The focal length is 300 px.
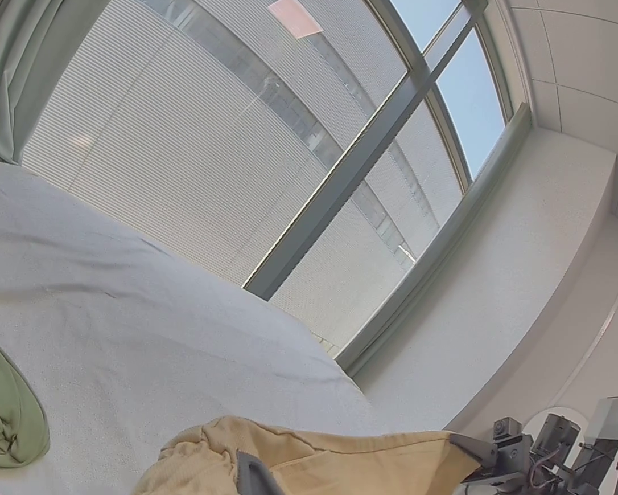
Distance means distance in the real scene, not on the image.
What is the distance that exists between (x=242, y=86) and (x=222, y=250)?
78.3 centimetres

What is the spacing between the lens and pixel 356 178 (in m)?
1.619

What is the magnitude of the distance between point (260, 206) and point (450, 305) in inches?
59.47

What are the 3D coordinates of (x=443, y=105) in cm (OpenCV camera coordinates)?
(88.8, -91.6, 185.3)

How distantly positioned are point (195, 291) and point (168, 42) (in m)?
0.976

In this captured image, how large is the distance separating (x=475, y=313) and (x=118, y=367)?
2185mm

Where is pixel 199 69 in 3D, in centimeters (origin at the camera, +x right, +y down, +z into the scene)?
(-39.8, -75.0, 108.6)

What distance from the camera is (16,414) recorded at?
0.464ft

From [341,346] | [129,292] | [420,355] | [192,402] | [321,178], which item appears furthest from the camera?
[341,346]

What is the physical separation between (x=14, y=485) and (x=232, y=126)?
1.378 metres

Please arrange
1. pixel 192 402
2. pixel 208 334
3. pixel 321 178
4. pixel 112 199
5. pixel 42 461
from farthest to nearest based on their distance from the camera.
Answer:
1. pixel 321 178
2. pixel 112 199
3. pixel 208 334
4. pixel 192 402
5. pixel 42 461

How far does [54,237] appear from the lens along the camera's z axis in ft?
1.608

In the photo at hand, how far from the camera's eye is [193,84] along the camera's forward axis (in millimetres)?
1094

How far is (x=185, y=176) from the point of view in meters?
1.213

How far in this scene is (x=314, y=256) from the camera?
1.725m

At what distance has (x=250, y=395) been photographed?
0.560 meters

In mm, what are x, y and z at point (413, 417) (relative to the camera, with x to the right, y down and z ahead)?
(767, 1093, 1803)

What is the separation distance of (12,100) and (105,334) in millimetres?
871

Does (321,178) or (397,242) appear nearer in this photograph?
(321,178)

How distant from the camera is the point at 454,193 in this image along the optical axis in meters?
2.356

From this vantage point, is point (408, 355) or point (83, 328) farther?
point (408, 355)

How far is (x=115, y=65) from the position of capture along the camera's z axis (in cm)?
87.4

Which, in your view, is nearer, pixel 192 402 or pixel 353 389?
pixel 192 402
